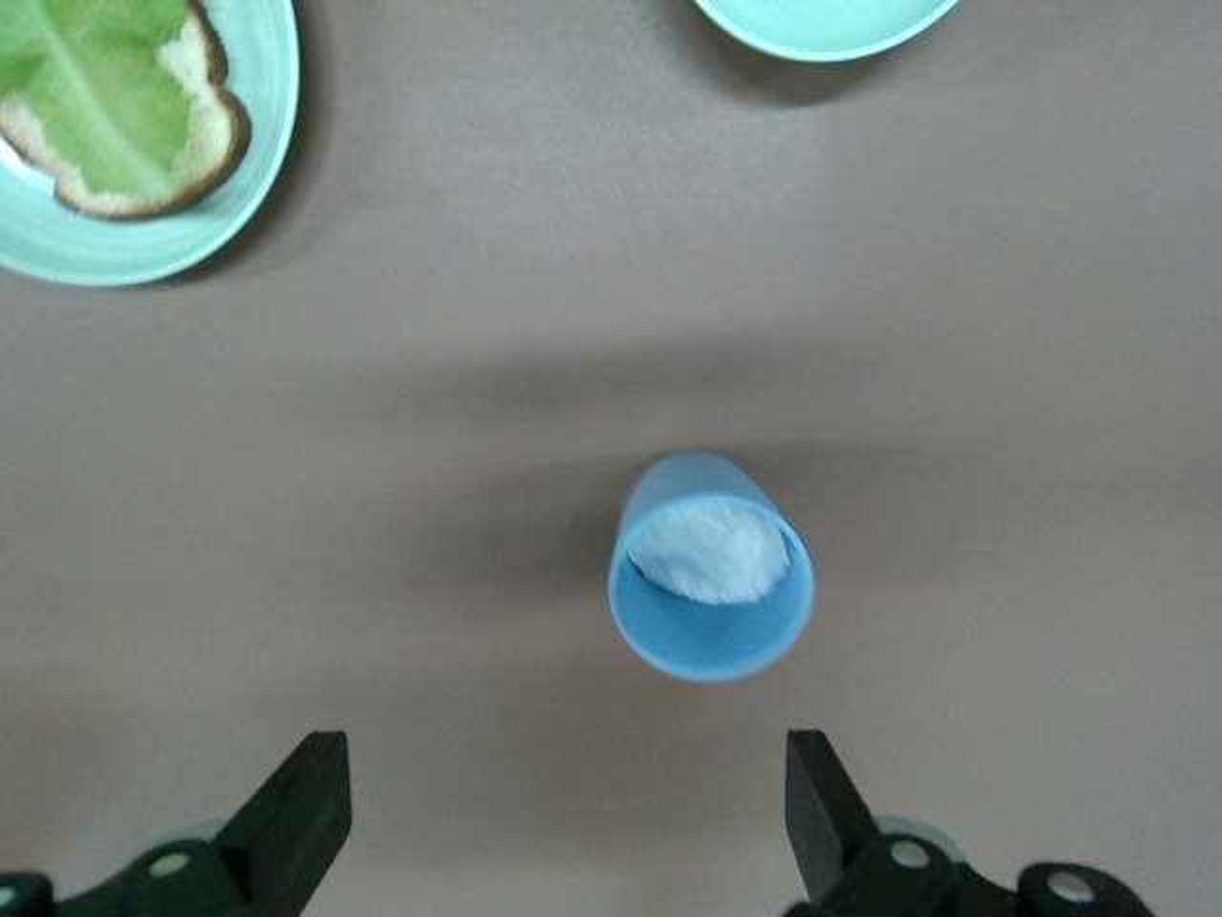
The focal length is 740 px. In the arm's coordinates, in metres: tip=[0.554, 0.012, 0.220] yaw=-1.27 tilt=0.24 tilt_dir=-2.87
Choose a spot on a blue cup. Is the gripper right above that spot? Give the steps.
Blue cup: at (697, 640)
Going straight down, the gripper lands at: (599, 446)
Error right in the image ≈ 0.044 m
Error up in the image ≈ -0.067 m
Image right, in the arm's axes = (cos(yaw), sin(yaw)) = (cos(-1.27), sin(-1.27)) = (0.296, -0.955)
Image up, in the arm's axes = (-sin(yaw), cos(yaw)) = (0.955, 0.296)
Move = error right × image right + error up × image up = 0.044 × (0.296, -0.955) + (-0.067) × (0.955, 0.296) = (-0.051, -0.062) m
Goal = tip + move = (0.554, 0.012) + (-0.051, -0.062) = (0.503, -0.050) m
Distance to move = √((-0.051)² + (-0.062)²) = 0.080 m
Lined up (within 0.02 m)? 0.080 ≥ 0.02, so no
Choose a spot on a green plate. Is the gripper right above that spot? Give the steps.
Green plate: at (52, 243)
Going straight down, the gripper lands at: (599, 446)
Error right in the image ≈ -0.249 m
Error up in the image ≈ 0.103 m
Image right, in the arm's axes = (cos(yaw), sin(yaw)) = (cos(-1.27), sin(-1.27)) = (0.296, -0.955)
Image up, in the arm's axes = (-sin(yaw), cos(yaw)) = (0.955, 0.296)
Move = error right × image right + error up × image up = -0.249 × (0.296, -0.955) + 0.103 × (0.955, 0.296) = (0.025, 0.268) m
Goal = tip + move = (0.554, 0.012) + (0.025, 0.268) = (0.579, 0.280) m
Distance to move = √(0.025² + 0.268²) = 0.269 m
Lined up (within 0.02 m)? 0.269 ≥ 0.02, so no
